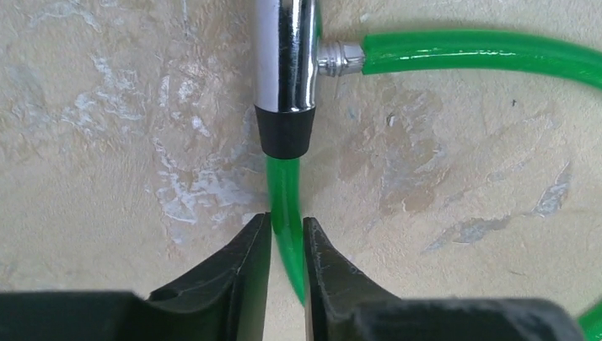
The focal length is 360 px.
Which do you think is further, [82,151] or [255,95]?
[82,151]

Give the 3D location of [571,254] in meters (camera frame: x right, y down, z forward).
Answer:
(0.139, 0.043, 0.183)

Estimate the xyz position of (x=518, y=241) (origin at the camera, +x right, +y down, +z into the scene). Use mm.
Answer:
(107, 35, 176)

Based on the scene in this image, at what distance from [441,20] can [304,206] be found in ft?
0.290

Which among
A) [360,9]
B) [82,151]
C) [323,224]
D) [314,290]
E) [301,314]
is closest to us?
[314,290]

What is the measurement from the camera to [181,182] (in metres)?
0.147

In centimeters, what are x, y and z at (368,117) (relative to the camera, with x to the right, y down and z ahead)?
(2.5, -2.0, 13.7)

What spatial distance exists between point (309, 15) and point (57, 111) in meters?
0.096

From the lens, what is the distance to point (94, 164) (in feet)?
0.461

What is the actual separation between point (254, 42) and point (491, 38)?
80mm

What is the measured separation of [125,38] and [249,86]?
0.043 meters

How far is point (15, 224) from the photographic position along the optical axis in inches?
6.01

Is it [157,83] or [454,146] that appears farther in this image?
[454,146]

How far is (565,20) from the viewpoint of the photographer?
12.2 centimetres

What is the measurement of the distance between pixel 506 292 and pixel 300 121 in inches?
6.27

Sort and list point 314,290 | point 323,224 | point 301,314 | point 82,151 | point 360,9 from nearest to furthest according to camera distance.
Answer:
1. point 314,290
2. point 360,9
3. point 82,151
4. point 323,224
5. point 301,314

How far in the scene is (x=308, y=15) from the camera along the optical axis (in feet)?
0.332

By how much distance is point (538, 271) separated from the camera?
189mm

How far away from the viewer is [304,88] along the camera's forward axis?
112mm

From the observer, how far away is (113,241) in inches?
6.34

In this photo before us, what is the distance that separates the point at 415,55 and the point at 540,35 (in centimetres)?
4.7

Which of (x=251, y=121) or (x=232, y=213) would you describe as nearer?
(x=251, y=121)

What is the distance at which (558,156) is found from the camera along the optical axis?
15.1cm
